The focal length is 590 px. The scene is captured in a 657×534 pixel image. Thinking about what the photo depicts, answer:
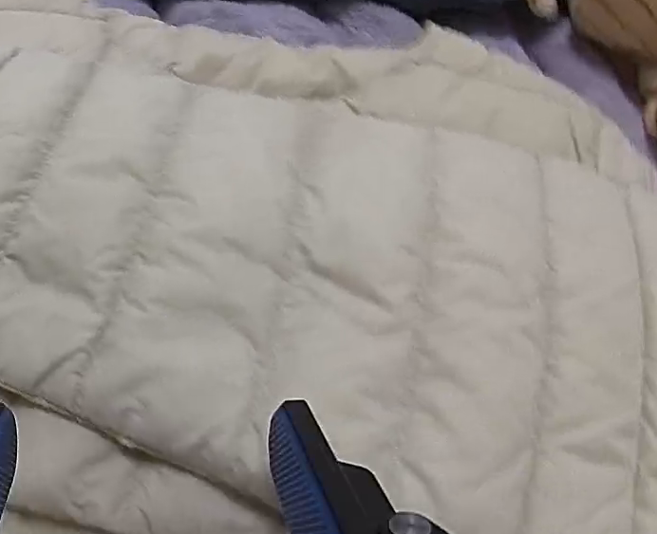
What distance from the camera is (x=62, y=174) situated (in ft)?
0.55

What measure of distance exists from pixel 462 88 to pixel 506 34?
0.10 m

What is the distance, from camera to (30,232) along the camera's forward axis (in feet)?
0.52

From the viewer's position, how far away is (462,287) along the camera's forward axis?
0.17 meters

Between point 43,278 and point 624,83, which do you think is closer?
point 43,278

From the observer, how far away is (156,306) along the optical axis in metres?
0.15

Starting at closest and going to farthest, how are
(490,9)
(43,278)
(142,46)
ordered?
(43,278)
(142,46)
(490,9)

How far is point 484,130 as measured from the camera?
0.748 feet

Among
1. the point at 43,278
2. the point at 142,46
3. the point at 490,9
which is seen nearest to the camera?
the point at 43,278

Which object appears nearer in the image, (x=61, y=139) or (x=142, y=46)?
(x=61, y=139)

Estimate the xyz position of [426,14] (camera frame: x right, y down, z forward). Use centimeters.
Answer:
(6.2, -13.6, 30.0)

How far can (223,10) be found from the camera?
10.88 inches

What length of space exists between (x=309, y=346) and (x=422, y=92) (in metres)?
0.13

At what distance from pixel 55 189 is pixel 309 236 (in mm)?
79

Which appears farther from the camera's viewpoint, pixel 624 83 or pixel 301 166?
pixel 624 83

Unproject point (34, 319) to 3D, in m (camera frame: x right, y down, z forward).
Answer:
(-0.082, 0.015, 0.149)

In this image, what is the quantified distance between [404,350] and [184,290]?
0.207ft

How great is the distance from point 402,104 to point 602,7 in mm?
157

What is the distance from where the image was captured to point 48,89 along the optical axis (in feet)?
0.60

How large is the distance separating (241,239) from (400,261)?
4.7 cm

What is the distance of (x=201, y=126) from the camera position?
0.18 metres

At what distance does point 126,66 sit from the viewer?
0.20m

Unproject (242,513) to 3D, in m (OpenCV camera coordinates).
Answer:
(-0.020, 0.065, 0.144)
